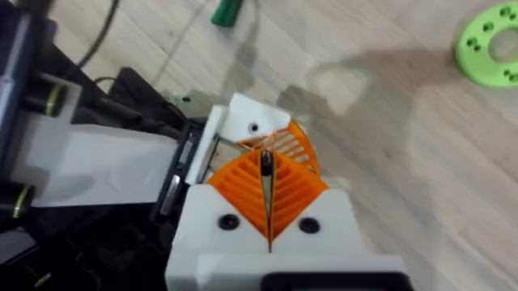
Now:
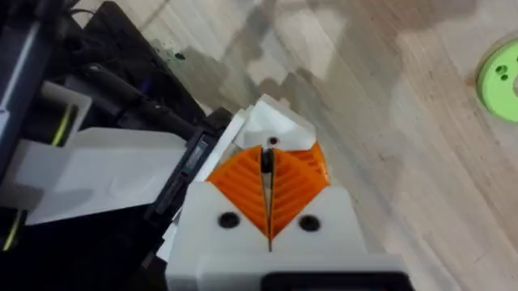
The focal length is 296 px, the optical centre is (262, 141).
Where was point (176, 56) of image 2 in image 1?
[183, 99]
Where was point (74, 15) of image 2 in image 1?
[98, 84]
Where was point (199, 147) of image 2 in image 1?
[189, 142]
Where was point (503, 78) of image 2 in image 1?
[476, 49]
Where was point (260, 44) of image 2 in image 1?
[251, 73]
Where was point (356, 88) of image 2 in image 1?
[344, 92]
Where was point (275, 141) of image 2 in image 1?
[256, 127]
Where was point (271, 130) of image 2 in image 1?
[251, 118]
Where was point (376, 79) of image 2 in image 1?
[361, 80]
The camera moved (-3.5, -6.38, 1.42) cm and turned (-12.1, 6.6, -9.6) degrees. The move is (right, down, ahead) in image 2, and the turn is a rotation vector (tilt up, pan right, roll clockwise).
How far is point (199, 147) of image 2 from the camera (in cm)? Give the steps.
Match in image 1: (189, 142)
Lens distortion: small
Without the rotation = (189, 142) rotated by (12.1, -6.6, 9.6) degrees = (155, 62)
Shift in y = 62 - 147 = -85 px
Pixels from centre = 62 - 141 = -79 px
Depth = (focal length · move down - pixels from centre · move ahead) / shift = (296 · (-6.38) - (-79) · 1.42) / (-85) = (-1888.48 - (-112.18)) / (-85) = -1776.3 / (-85) = 20.9 cm
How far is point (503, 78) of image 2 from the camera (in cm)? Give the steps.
Match in image 1: (476, 49)
Lens distortion: small
Without the rotation = (476, 49) rotated by (12.1, -6.6, 9.6) degrees = (459, 21)
Shift in y = 21 - 78 = -57 px
Pixels from centre = 21 - 141 = -120 px
Depth = (focal length · move down - pixels from centre · move ahead) / shift = (296 · (-6.38) - (-120) · 1.42) / (-57) = (-1888.48 - (-170.4)) / (-57) = -1718.08 / (-57) = 30.1 cm
